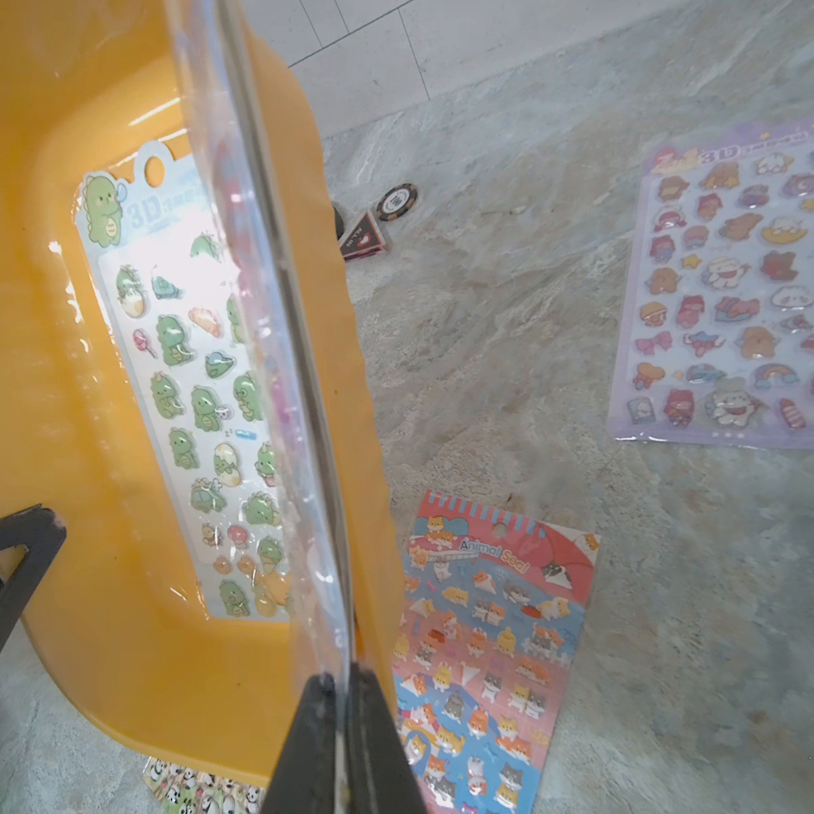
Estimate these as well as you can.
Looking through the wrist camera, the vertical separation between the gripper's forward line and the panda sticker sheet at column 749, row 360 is 0.018 meters up.
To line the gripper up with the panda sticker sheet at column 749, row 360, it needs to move 0.195 meters to the right.
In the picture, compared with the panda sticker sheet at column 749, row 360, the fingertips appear lower.
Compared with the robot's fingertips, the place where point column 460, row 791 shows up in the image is lower.
